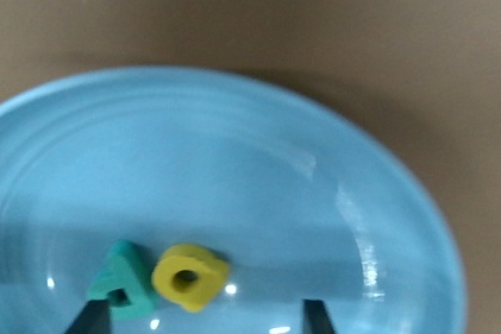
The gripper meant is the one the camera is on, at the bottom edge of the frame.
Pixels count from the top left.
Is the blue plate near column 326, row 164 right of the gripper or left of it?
right
